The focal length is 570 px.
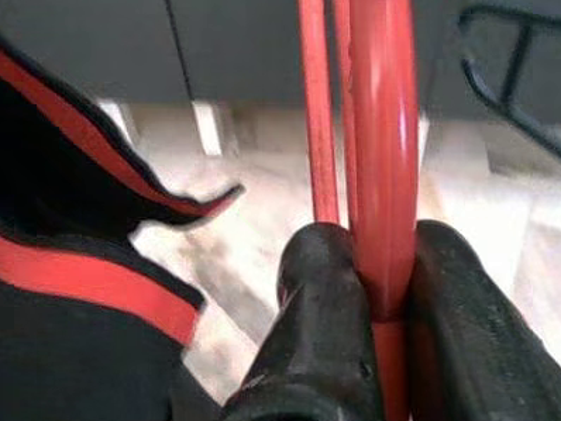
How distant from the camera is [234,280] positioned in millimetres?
978

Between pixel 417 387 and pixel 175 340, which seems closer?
pixel 417 387

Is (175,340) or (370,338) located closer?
(370,338)

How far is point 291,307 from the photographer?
7.1cm

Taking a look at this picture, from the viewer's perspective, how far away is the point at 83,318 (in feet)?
0.524

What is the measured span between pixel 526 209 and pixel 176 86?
0.656 m

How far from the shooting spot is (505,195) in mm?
1054

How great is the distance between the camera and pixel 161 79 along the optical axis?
93.7cm

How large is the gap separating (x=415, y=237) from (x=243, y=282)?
908mm

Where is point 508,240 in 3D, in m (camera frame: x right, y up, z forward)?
(0.401, -0.052, 0.992)

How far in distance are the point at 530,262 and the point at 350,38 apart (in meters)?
0.992

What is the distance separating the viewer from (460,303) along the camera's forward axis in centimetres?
6.9

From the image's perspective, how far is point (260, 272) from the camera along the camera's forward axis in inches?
38.75

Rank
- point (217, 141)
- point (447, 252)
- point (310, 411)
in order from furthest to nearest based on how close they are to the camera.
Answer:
point (217, 141)
point (447, 252)
point (310, 411)

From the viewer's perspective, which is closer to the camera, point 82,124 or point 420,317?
point 420,317

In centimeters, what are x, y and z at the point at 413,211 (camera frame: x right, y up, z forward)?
(1.8, 0.0, 7.7)

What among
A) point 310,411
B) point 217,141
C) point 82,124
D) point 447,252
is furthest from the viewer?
point 217,141

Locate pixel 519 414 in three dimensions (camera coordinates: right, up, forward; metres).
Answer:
(0.024, -0.021, 0.057)

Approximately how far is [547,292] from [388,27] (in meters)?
0.973

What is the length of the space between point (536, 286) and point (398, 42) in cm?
96.9

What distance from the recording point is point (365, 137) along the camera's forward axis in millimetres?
71

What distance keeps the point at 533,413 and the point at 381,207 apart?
0.098 feet

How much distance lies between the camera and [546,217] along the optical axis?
1.018 meters
